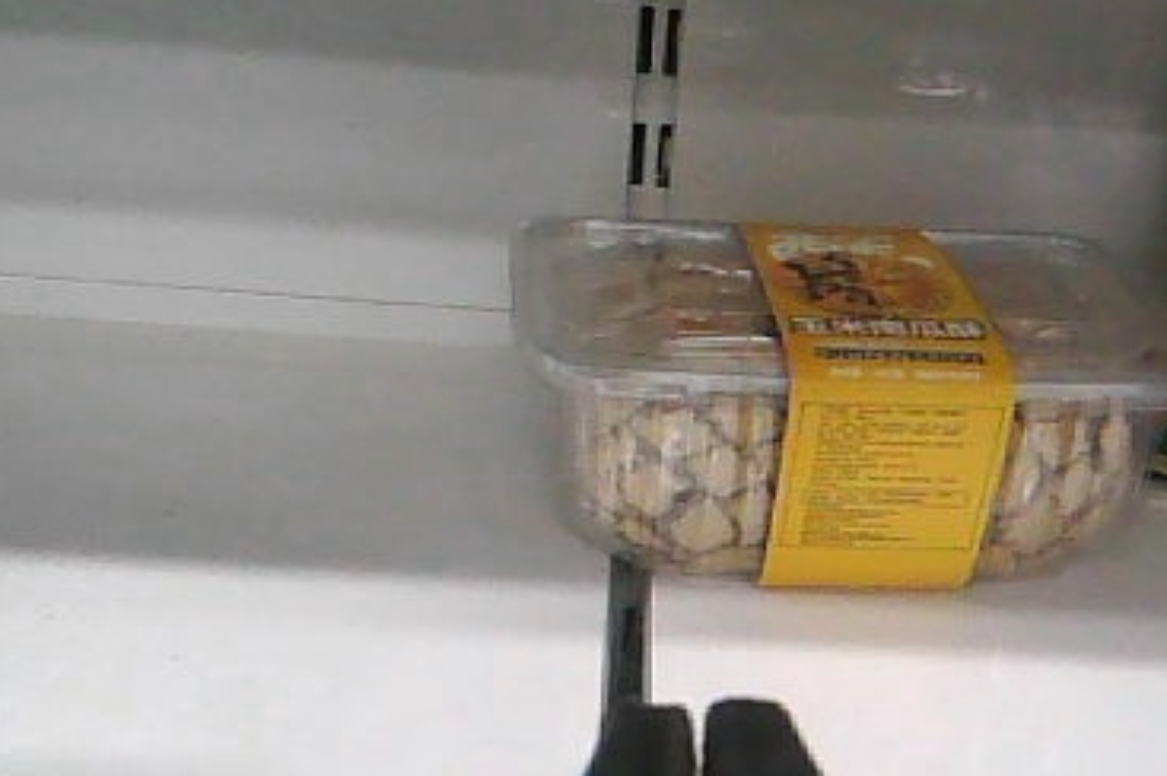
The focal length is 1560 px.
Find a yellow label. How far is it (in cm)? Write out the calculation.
Position in the image: (898, 354)
Edges: (790, 407), (1012, 407)
Size in pixels = 1012 - 790 = 222 px
True size ≈ 6.9 cm
Distance from the camera = focal length * true size / size in pixels = 1560 * 6.9 / 222 = 48.5 cm
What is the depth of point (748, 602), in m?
0.514
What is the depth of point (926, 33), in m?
0.640
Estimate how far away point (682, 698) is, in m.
0.464
